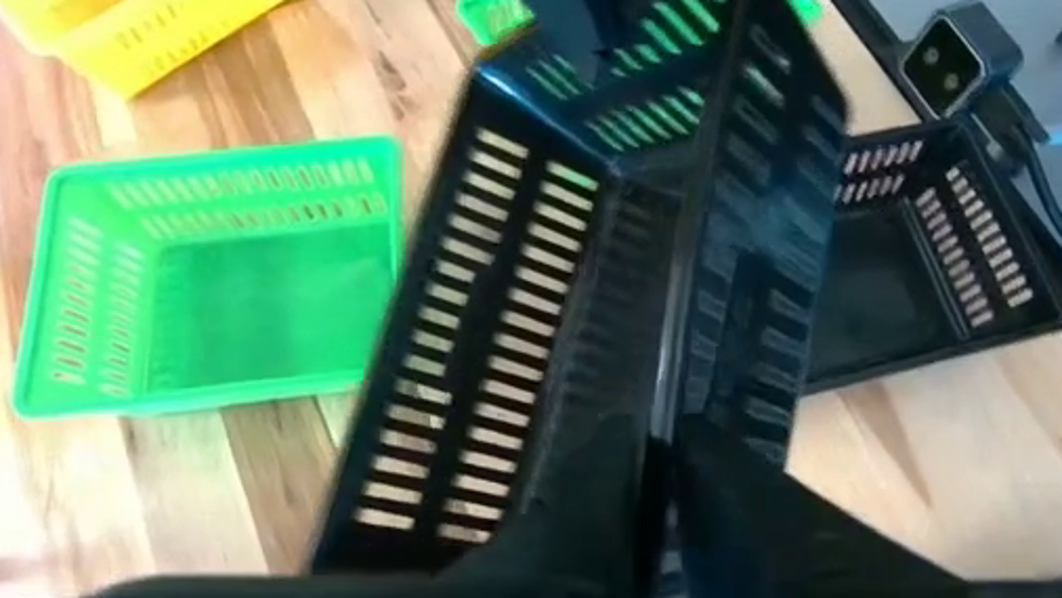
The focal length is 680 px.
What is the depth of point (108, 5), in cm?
40.2
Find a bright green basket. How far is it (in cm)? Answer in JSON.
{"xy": [217, 257], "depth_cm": 34.9}
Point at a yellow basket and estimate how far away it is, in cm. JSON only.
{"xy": [171, 19], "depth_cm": 35.9}
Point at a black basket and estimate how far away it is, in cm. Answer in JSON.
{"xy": [937, 292], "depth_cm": 35.3}
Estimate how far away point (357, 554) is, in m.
0.178
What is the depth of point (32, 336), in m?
0.275
